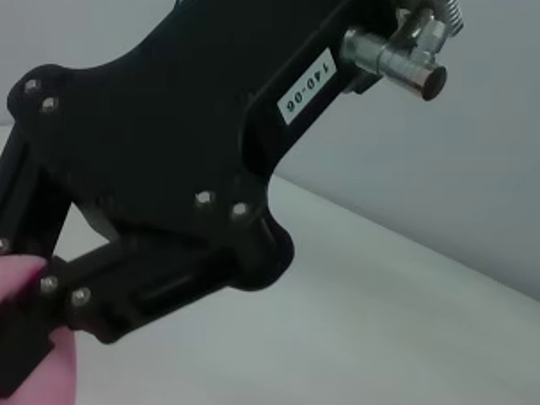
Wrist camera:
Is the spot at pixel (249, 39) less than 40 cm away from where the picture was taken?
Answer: yes
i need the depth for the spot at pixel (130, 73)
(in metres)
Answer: 0.238 m
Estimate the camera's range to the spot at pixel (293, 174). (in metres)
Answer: 0.943 m
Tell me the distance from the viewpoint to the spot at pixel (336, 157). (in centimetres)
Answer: 93.0 cm
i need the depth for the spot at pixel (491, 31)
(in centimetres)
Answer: 87.7 cm
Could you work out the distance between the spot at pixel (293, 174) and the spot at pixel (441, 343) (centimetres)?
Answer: 30.4 cm
